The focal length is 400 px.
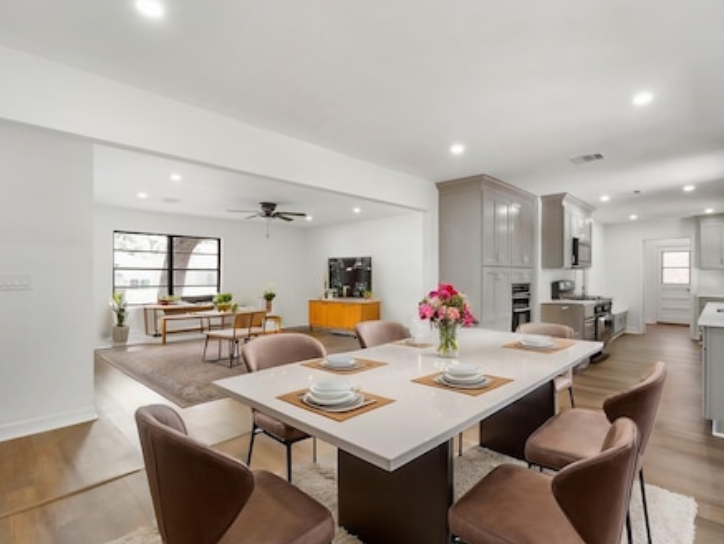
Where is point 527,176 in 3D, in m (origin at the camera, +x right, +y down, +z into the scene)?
(2.08, -1.18, 4.79)

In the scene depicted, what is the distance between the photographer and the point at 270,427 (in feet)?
7.65

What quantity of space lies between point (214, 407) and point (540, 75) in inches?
152

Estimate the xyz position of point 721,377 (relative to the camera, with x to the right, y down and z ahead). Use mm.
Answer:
(2843, 828, 2938)

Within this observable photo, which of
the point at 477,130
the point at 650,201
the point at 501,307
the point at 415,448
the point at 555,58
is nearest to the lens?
the point at 415,448

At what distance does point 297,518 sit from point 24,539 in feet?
5.54

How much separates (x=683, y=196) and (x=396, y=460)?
6.82 m

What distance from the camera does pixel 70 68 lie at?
247cm

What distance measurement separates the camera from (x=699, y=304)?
24.1ft

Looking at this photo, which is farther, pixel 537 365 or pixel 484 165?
pixel 484 165

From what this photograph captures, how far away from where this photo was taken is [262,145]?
133 inches

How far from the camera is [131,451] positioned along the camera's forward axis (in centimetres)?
307

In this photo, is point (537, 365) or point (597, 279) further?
point (597, 279)

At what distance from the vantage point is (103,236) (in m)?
7.65

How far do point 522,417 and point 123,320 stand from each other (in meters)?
7.21

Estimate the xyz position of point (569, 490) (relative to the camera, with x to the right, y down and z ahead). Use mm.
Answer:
(548, 570, 1016)

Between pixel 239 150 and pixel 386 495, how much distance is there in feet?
8.67

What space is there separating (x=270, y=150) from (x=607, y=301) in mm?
6019

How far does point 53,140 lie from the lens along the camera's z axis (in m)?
3.56

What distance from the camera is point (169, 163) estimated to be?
4.64 meters

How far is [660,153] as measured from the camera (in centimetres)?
372

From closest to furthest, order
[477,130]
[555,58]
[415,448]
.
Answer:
1. [415,448]
2. [555,58]
3. [477,130]
